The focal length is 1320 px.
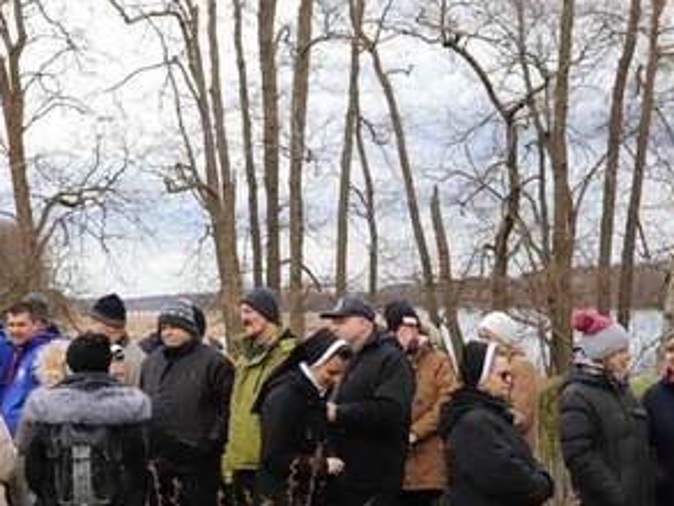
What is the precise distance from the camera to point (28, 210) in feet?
67.3

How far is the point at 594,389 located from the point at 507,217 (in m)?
16.6

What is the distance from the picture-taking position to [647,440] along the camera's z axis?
710cm

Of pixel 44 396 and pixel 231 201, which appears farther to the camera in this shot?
pixel 231 201

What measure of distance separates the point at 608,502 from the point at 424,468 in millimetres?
1293

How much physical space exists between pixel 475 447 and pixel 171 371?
6.45ft

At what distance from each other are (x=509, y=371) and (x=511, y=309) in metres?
17.1

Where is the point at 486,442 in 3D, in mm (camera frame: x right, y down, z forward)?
(679, 864, 5990)

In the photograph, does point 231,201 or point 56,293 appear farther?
point 231,201

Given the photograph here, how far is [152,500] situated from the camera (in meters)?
7.83

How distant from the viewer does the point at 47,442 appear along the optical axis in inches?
230

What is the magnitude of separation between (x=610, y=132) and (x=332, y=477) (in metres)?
18.0

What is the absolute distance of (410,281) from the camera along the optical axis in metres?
30.8

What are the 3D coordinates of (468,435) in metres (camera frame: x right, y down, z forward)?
(0.60, 0.84, 6.04)

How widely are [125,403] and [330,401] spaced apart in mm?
1264

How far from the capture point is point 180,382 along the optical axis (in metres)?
7.16

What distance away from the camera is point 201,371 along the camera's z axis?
7.14 m

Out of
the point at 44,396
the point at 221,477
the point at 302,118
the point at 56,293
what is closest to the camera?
the point at 44,396

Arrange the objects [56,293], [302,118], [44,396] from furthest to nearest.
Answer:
[302,118], [56,293], [44,396]

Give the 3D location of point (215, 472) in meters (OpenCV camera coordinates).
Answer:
(-0.68, 1.23, 7.33)

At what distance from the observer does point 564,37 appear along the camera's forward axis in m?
22.6

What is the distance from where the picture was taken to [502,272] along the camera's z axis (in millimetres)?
23143

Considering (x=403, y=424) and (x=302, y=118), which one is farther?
(x=302, y=118)
